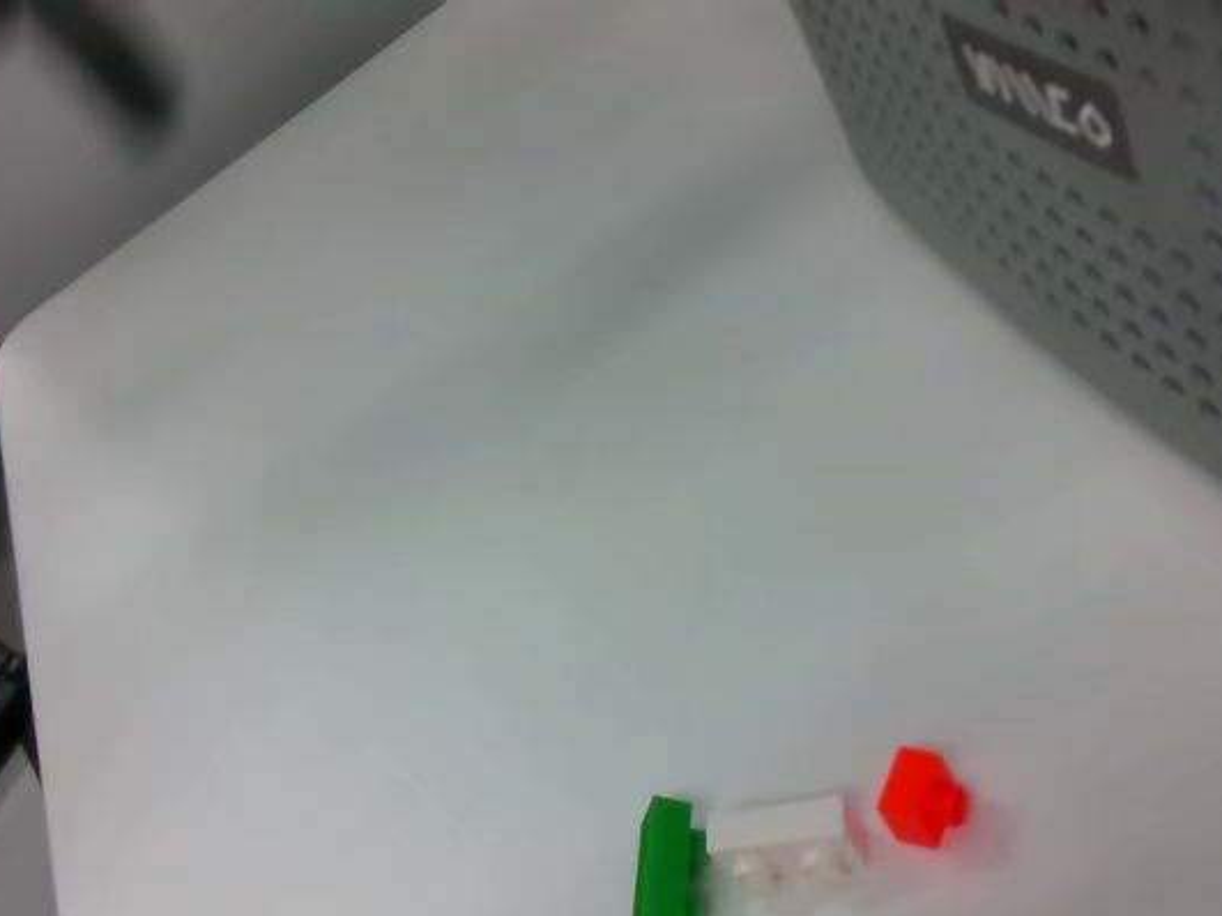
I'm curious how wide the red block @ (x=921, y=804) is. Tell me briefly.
Just about 1.7 centimetres.
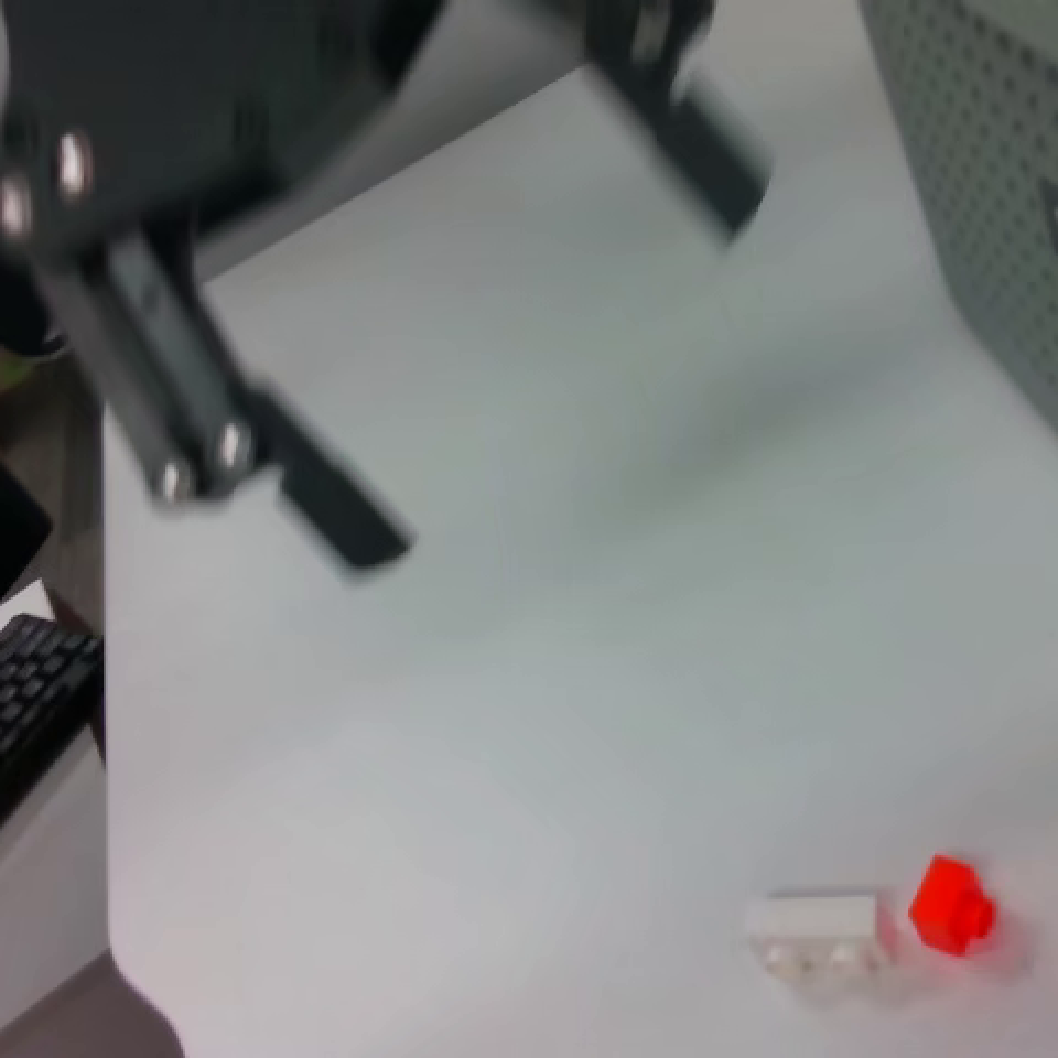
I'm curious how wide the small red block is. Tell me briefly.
Just about 1.7 centimetres.
